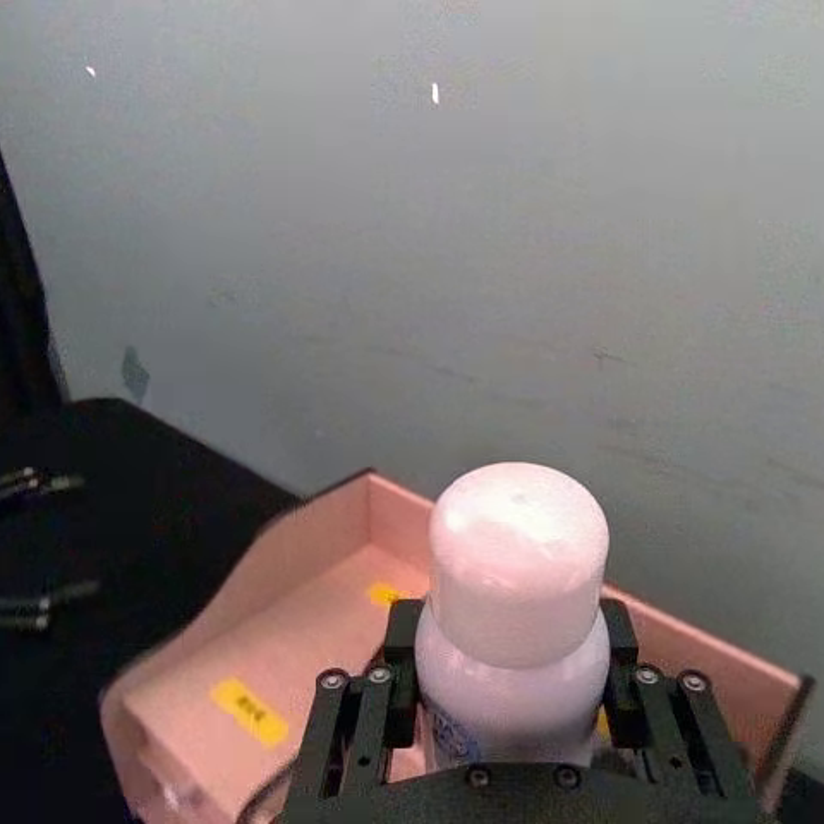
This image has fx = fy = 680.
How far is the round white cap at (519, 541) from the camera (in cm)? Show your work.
Real size ≈ 3.7 cm
Edges: (519, 464), (519, 666)
Size in the image = 666 - 464 = 202 px
Distance = focal length · real size / size in the image = 680 · 3.7 / 202 = 12.5 cm
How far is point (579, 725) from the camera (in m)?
0.135
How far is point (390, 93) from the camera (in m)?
0.435
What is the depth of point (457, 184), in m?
0.427
